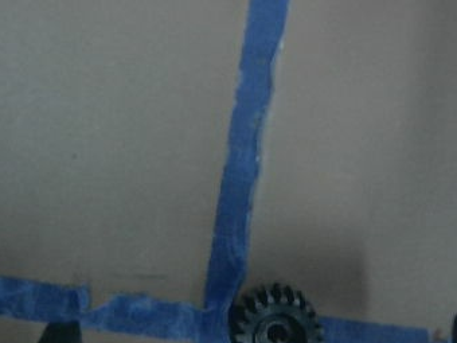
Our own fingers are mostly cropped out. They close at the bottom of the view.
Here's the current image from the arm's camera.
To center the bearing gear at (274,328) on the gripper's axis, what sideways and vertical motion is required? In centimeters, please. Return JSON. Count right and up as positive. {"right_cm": 0.3, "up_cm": 0.3}
